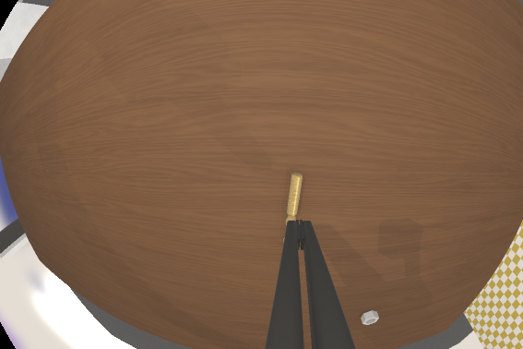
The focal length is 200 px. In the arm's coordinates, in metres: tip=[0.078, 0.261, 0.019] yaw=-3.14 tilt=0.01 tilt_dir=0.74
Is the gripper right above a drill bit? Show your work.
Drill bit: at (293, 197)
Where the gripper would land: (297, 201)
Gap right in the picture ≈ -0.003 m
Gap up in the picture ≈ 0.005 m
Picture right, in the arm's axes = (cos(yaw), sin(yaw)) = (cos(-3.14), sin(-3.14)) = (-1.000, -0.002)
Picture up, in the arm's axes = (-sin(yaw), cos(yaw)) = (0.002, -1.000)
Move = gap right · picture right + gap up · picture up = -0.003 · (-1.000, -0.002) + 0.005 · (0.002, -1.000) = (0.003, -0.005) m
New position = tip + move = (0.078, 0.261) + (0.003, -0.005) = (0.081, 0.256) m
Length of the move = √(0.003² + (-0.005)²) = 0.006 m
Lined up (within 0.02 m)? 0.006 < 0.02, so yes
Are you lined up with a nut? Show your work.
Nut: at (369, 316)
Where the gripper would land: (297, 201)
Gap right in the picture ≈ 0.131 m
Gap up in the picture ≈ -0.214 m
Picture right, in the arm's axes = (cos(yaw), sin(yaw)) = (cos(-3.14), sin(-3.14)) = (-1.000, -0.002)
Picture up, in the arm's axes = (-sin(yaw), cos(yaw)) = (0.002, -1.000)
Move = gap right · picture right + gap up · picture up = 0.131 · (-1.000, -0.002) + (-0.214) · (0.002, -1.000) = (-0.131, 0.214) m
New position = tip + move = (0.078, 0.261) + (-0.131, 0.214) = (-0.053, 0.475) m
Length of the move = √((-0.131)² + 0.214²) = 0.251 m
Lined up (within 0.02 m)? 0.251 ≥ 0.02, so no
